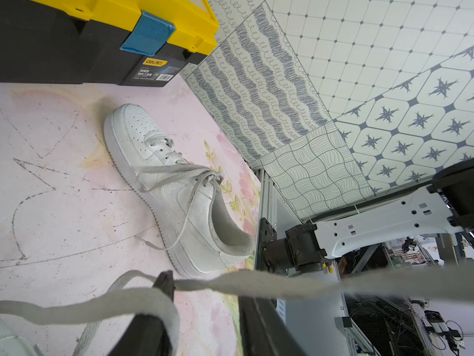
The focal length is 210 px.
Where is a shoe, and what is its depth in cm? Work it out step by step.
Pixel: (206, 243)
Edges: (128, 104), (214, 270)
Size in the image = √((214 − 128)² + (270 − 104)²) = 187 px
Physical size ≈ 26.4 cm
Depth = focal length × physical size ÷ size in the image = 210 × 26.4 ÷ 187 = 29.6 cm
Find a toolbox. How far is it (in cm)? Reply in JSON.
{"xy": [33, 31], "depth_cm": 20.5}
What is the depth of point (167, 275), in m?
0.090
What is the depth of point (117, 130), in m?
0.307
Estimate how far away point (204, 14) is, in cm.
35.3
